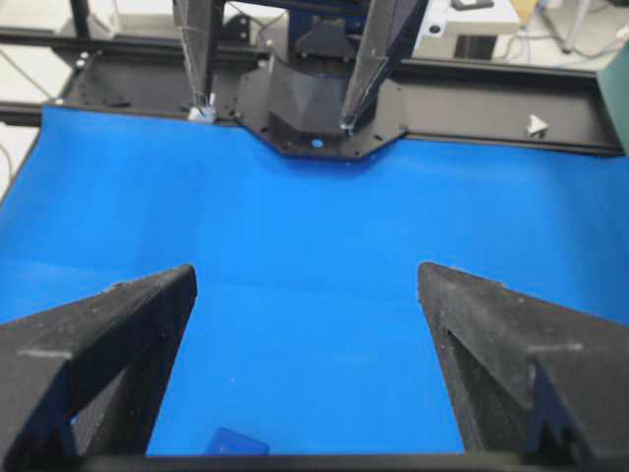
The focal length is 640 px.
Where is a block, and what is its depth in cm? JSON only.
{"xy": [237, 443], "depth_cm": 44.2}
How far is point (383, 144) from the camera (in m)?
0.704
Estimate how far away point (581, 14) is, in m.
2.051
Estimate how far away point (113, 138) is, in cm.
70.4
